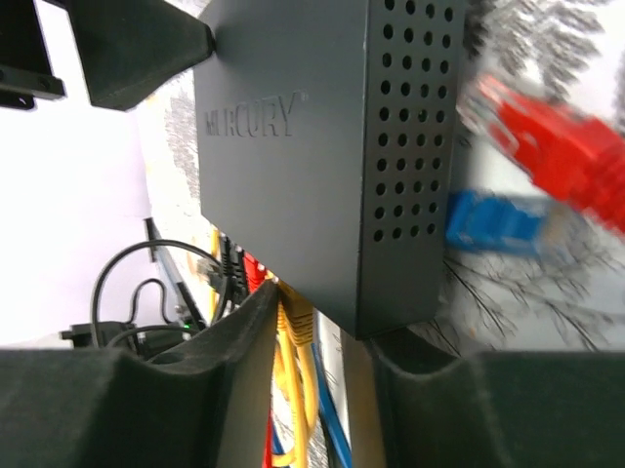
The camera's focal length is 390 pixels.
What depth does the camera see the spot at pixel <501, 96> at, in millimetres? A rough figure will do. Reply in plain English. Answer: The distance from the camera to the spot at pixel <501, 96> is 78 millimetres.
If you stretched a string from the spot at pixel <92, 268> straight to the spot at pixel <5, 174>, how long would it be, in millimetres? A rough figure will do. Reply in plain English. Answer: Measured in 3D, the distance from the spot at pixel <92, 268> to the spot at pixel <5, 174> is 204 millimetres.
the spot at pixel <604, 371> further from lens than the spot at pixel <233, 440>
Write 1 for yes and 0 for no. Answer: 0
